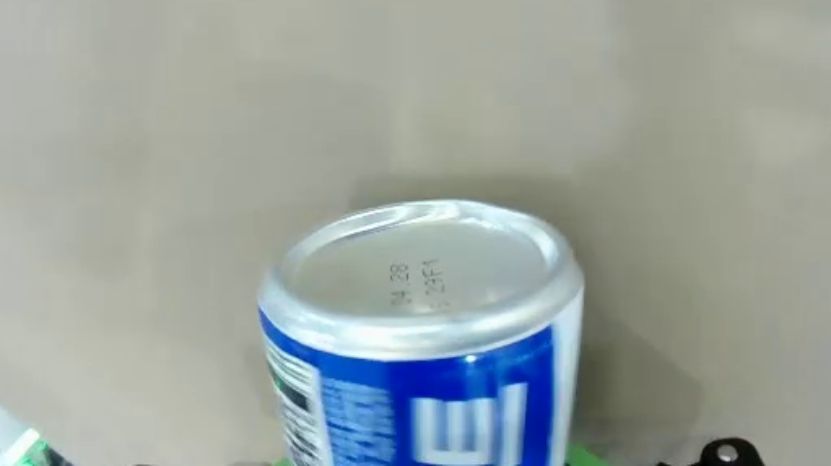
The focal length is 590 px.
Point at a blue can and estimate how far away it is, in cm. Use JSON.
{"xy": [420, 322], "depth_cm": 7.3}
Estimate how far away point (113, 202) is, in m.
0.137
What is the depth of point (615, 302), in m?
0.103
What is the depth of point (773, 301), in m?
0.092
